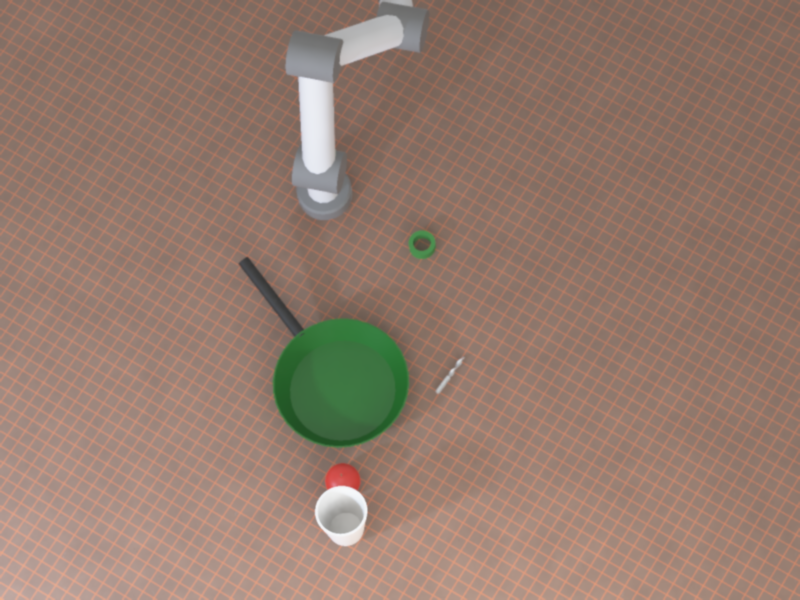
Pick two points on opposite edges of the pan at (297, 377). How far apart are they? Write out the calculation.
Actual span ≈ 18.9 cm
Endpoints: (279, 412), (329, 320)
Apparent span = √((329 - 279)² + (412 - 320)²) = 105 px
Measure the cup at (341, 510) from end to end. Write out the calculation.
Actual span ≈ 9.9 cm
Endpoints: (341, 486), (341, 544)
Apparent span = 544 - 486 = 58 px
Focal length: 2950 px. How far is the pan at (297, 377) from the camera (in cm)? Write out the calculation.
Distance from the camera = focal length · actual span / apparent span = 2950 · 18.9 / 105 = 531.0 cm
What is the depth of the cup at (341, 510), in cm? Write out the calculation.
Distance from the camera = focal length · actual span / apparent span = 2950 · 9.9 / 58 = 503.5 cm
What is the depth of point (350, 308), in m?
5.251
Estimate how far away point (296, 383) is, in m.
5.202
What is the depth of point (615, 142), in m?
5.335
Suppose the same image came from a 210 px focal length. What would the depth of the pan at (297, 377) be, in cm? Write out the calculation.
Distance from the camera = focal length · actual span / apparent span = 210 · 18.9 / 105 = 37.8 cm
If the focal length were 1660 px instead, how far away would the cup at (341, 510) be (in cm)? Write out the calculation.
Distance from the camera = focal length · actual span / apparent span = 1660 · 9.9 / 58 = 283.3 cm
